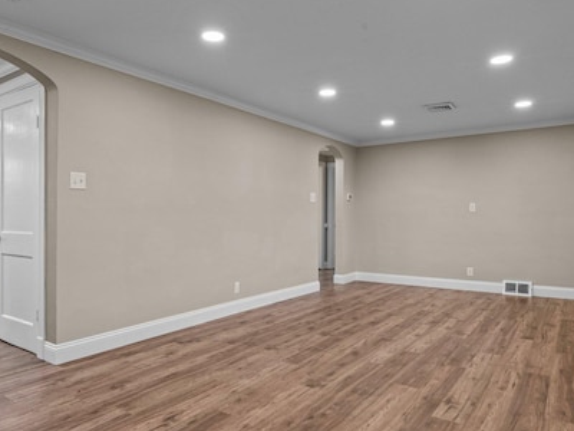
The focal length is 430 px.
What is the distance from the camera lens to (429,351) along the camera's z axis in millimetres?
3705

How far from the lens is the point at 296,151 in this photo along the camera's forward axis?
20.1 ft

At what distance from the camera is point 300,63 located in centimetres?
384

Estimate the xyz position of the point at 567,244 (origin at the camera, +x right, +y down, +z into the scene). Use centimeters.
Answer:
(383, 41, 614)

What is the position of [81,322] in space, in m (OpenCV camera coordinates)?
(-1.66, 0.86, 3.37)

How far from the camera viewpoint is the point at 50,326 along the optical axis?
3.26 meters

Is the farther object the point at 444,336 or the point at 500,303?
the point at 500,303

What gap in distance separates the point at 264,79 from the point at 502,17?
210cm

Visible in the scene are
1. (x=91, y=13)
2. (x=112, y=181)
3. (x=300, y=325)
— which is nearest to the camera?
(x=91, y=13)

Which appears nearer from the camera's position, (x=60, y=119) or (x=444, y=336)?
(x=60, y=119)

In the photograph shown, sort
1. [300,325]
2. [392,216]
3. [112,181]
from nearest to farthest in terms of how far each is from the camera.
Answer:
1. [112,181]
2. [300,325]
3. [392,216]

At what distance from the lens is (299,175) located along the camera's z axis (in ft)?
20.2

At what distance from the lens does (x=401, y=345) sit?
386cm

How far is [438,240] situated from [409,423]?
16.4 feet

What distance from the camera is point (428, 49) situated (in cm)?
356

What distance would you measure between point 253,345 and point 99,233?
1.63m

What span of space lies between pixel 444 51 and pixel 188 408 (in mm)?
3278

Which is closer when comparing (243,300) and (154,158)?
(154,158)

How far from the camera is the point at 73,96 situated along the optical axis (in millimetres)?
3346

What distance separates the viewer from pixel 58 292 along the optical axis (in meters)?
3.23

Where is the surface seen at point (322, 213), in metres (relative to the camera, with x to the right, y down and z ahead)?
(0.74, -0.04, 9.45)

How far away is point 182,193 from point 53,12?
1943mm

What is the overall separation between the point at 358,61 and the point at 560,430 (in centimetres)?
298
